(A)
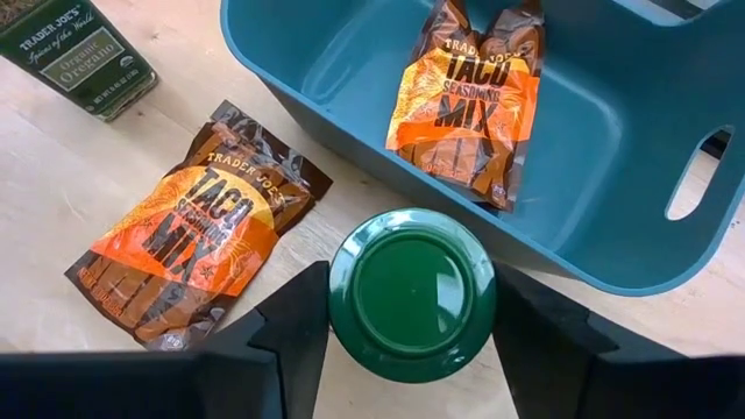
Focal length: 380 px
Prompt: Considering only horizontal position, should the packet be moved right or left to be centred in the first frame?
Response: right

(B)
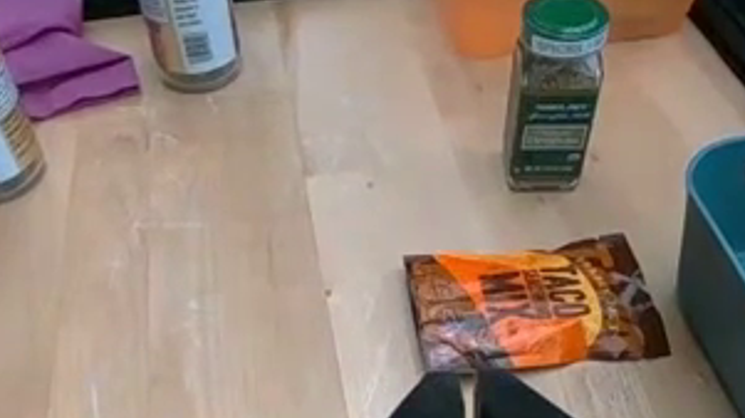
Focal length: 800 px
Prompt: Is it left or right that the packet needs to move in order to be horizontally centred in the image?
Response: left

